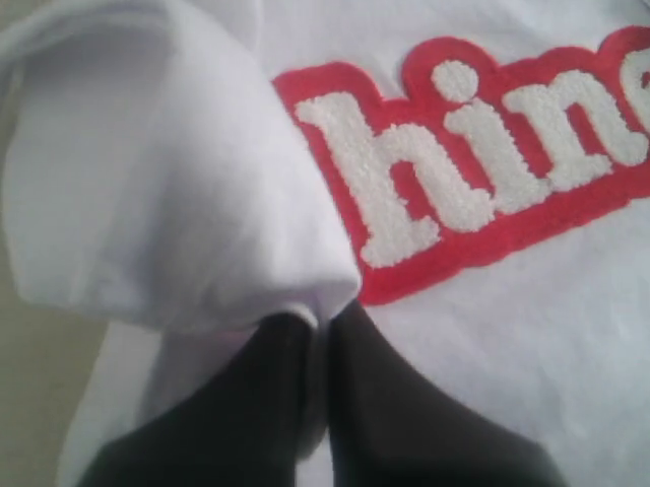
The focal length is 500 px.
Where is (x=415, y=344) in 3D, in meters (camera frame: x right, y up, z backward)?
(0.028, -0.037, -0.151)

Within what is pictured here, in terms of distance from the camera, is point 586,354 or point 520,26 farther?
point 520,26

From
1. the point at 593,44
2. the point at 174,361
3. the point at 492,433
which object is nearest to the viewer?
the point at 492,433

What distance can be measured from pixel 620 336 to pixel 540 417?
0.040 m

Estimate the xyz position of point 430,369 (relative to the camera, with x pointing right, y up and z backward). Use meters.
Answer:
(0.032, -0.044, -0.149)

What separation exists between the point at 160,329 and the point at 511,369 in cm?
10.5

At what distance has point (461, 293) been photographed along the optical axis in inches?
6.30

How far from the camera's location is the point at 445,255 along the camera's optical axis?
163mm

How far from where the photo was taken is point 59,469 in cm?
12.7

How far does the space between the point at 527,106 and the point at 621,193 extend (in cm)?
4.6

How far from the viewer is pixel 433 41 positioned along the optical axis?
0.190 m

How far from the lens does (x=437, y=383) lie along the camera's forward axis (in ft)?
0.486

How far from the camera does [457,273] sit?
16.2cm

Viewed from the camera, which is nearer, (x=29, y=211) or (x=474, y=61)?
(x=29, y=211)

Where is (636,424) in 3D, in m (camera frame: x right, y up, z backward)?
(0.097, -0.063, -0.156)

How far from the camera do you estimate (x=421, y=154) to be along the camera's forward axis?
17.3cm

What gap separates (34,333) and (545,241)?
161 millimetres

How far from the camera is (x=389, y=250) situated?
159mm

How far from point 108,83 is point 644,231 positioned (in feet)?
0.625

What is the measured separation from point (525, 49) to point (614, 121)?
44 millimetres

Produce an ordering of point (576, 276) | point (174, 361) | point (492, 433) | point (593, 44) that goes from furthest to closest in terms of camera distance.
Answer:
point (593, 44) → point (576, 276) → point (174, 361) → point (492, 433)

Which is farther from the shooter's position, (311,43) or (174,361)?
(311,43)

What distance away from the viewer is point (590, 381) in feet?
0.519
